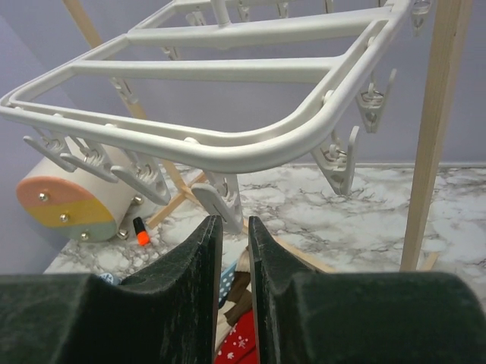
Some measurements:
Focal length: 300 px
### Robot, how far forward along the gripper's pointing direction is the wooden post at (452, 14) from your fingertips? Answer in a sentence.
Ignoring sideways offset, the wooden post at (452, 14) is ahead of the fingertips along the approach axis by 90 mm.

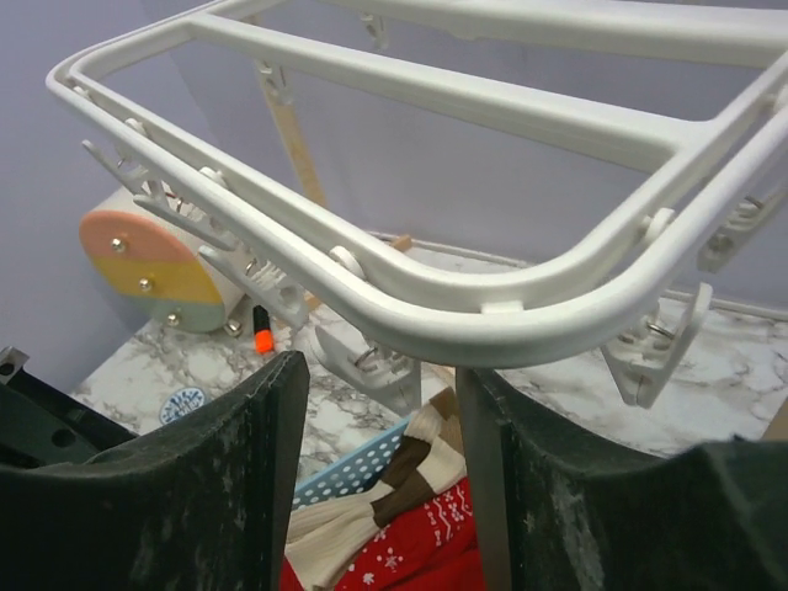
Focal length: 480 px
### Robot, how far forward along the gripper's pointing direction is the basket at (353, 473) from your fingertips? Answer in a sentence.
Ignoring sideways offset, the basket is ahead of the fingertips along the approach axis by 109 mm.

